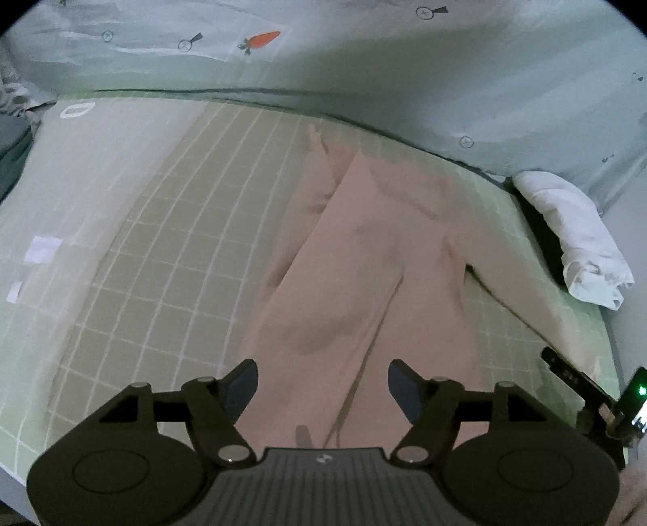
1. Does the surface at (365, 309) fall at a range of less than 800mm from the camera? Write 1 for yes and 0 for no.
1
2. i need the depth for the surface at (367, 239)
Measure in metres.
The depth is 0.360m.
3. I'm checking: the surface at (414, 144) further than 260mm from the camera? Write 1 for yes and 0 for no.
1
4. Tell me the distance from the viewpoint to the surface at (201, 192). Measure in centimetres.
The depth is 34.6cm.
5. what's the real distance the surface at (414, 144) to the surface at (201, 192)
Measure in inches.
Straight line: 16.9in.
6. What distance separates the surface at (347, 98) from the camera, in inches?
18.7in, roughly.
